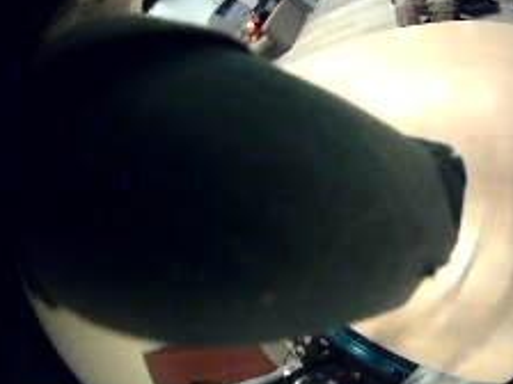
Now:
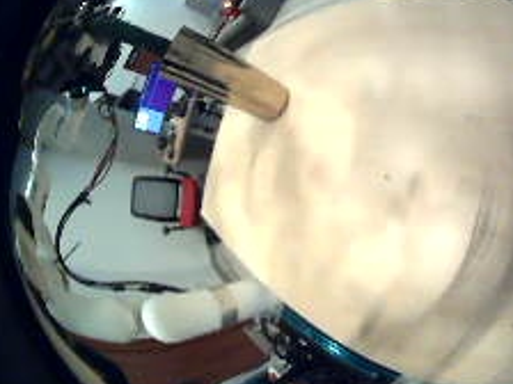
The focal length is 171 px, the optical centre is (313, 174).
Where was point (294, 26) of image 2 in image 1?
[324, 58]
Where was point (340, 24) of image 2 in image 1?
[367, 59]
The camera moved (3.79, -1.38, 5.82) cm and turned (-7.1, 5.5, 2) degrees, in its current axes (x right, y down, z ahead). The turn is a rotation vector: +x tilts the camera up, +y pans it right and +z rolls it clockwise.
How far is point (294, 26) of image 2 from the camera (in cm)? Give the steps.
Match in image 1: (324, 58)
Lens distortion: too large to triangulate
Estimated depth ≈ 46.1 cm
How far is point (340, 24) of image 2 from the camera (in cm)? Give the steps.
Match in image 1: (367, 59)
Lens distortion: too large to triangulate
Estimated depth ≈ 34.5 cm
